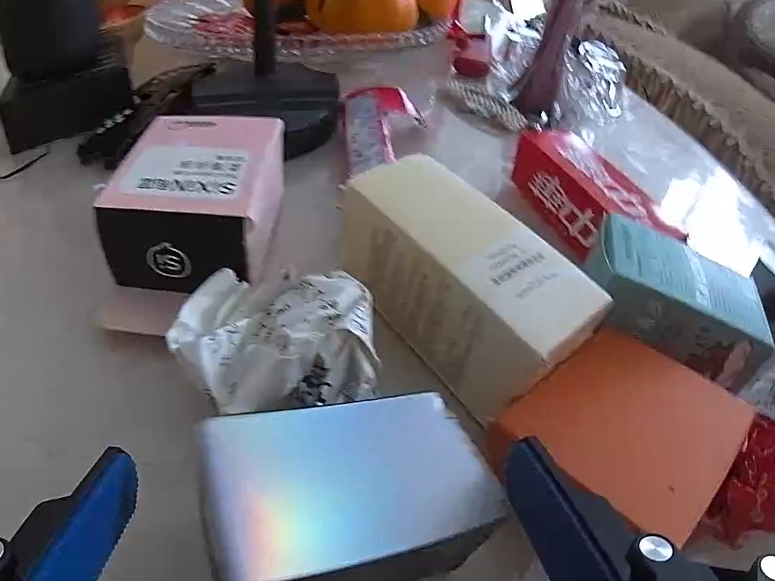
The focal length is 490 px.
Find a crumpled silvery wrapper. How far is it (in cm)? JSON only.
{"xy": [277, 339], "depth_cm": 13.3}
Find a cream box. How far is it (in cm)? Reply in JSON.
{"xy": [471, 276], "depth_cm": 14.1}
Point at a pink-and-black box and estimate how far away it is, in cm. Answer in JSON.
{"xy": [194, 205], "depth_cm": 16.2}
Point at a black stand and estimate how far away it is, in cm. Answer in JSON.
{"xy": [265, 86], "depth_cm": 28.6}
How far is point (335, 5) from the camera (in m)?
0.30
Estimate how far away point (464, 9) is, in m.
0.56
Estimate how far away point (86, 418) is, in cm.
15.5
